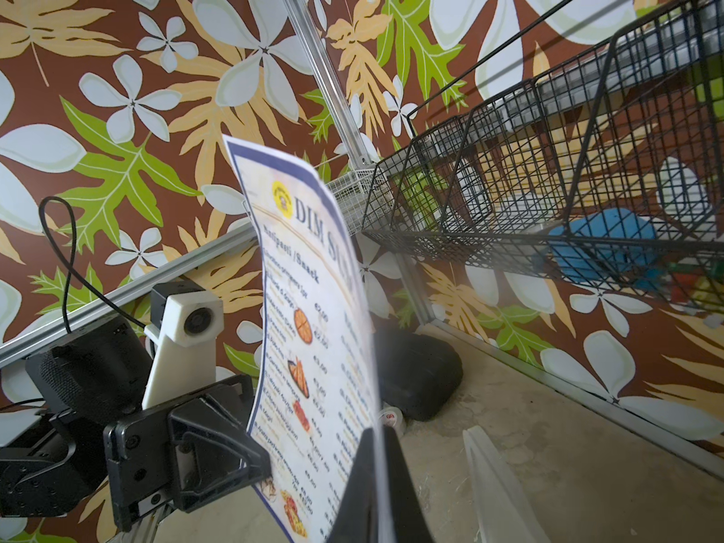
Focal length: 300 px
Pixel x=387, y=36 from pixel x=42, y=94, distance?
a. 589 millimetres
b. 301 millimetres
a
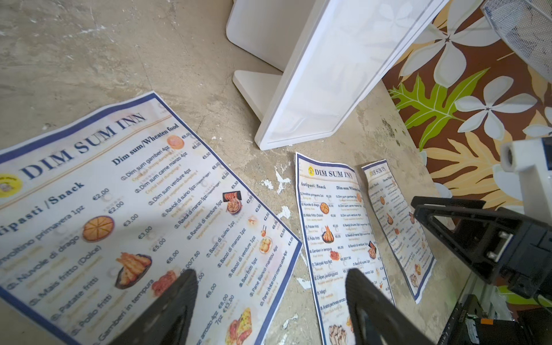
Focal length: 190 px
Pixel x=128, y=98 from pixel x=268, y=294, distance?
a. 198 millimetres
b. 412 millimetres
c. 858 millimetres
a
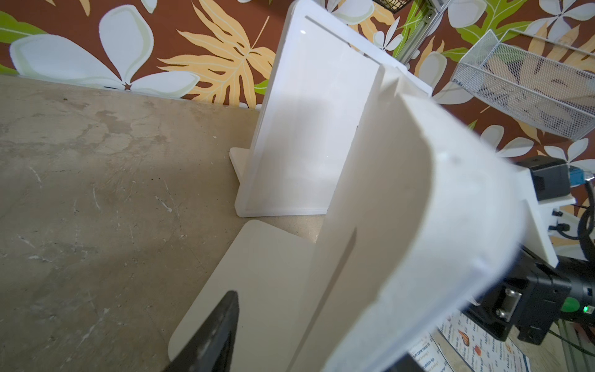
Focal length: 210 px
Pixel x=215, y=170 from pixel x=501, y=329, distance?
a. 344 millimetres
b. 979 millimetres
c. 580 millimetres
a
